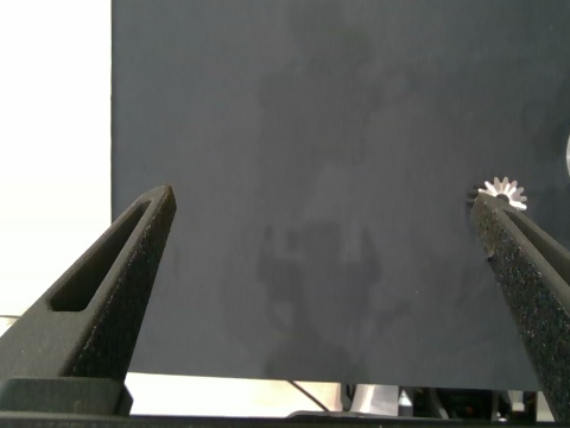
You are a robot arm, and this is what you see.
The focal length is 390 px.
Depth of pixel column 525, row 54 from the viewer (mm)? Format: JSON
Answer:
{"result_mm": 414}
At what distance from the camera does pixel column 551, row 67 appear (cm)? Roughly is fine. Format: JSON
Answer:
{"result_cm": 41}
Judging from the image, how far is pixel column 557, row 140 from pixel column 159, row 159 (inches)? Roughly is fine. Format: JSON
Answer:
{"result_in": 18}
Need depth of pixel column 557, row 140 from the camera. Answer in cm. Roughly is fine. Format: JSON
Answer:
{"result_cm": 41}
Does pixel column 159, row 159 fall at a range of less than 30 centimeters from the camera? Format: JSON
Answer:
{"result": false}
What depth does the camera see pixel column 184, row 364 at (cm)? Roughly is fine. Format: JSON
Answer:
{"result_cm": 46}
